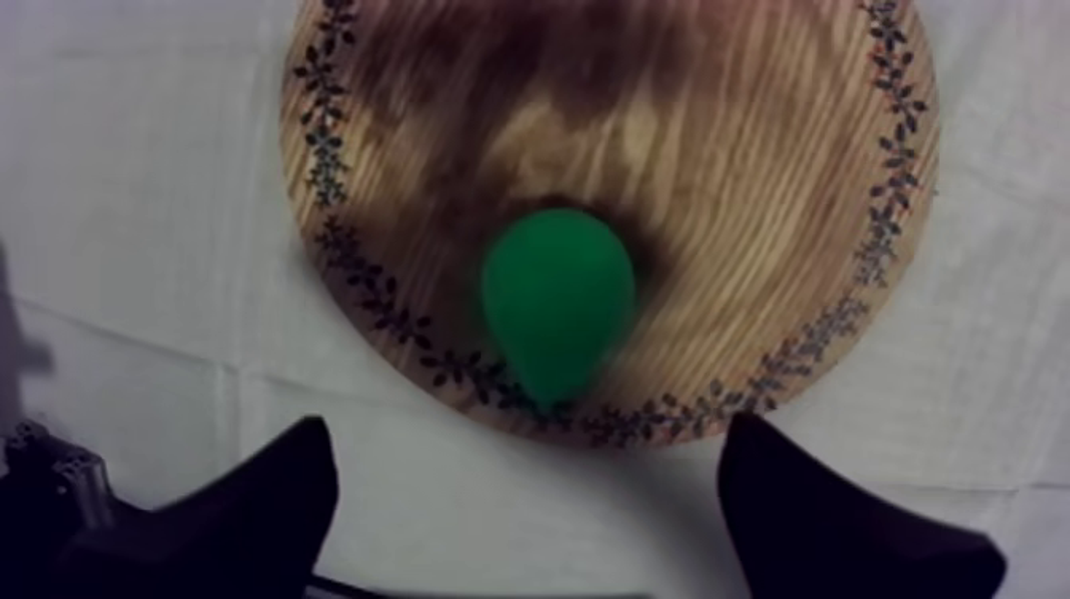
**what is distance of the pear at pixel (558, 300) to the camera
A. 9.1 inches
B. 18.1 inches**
A.

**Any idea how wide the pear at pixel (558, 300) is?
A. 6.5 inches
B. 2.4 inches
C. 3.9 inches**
B.

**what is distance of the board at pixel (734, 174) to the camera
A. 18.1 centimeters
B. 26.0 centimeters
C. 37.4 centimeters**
B.

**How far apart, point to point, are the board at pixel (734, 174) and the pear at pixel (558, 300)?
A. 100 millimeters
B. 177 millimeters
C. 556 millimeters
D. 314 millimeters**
A.

